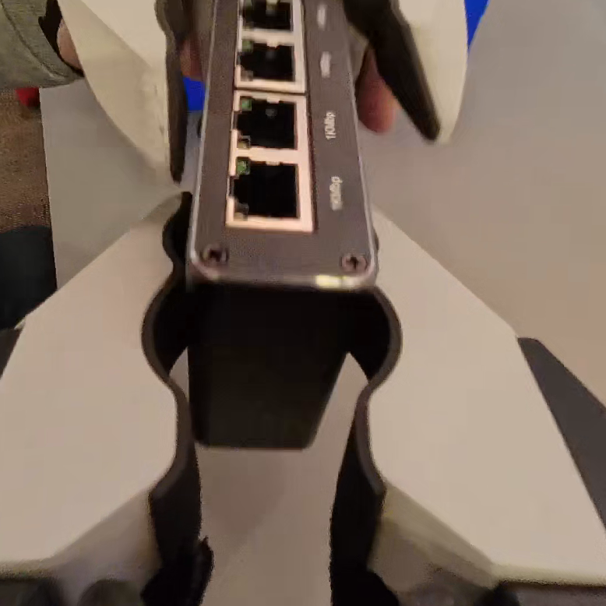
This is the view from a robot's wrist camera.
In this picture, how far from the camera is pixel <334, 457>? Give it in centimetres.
32.3 cm.
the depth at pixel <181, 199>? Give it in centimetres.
Maybe 12.7 cm.
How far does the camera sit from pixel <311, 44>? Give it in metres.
I'd estimate 0.119 m.
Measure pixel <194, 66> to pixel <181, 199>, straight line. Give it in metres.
They're about 0.070 m apart.
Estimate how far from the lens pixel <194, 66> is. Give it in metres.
0.177 m or so.
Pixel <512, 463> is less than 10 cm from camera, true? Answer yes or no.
yes
